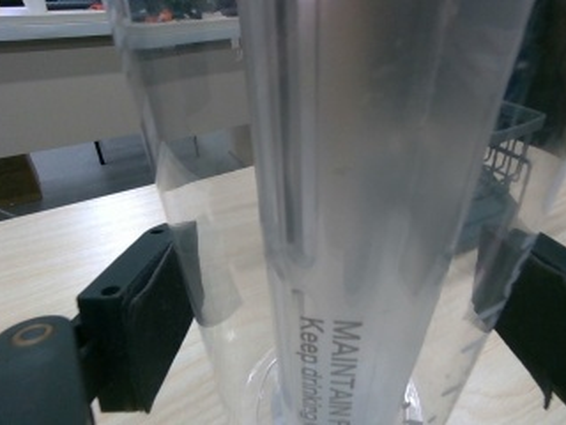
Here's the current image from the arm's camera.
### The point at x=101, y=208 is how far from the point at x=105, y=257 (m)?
0.089 meters

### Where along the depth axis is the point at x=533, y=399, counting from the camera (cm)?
19.7 centimeters

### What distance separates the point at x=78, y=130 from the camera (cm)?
145.3 centimeters

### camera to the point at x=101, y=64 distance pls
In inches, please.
54.5 inches

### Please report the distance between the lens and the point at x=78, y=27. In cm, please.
128.2 centimeters

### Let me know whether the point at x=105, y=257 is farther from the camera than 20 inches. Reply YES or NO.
NO

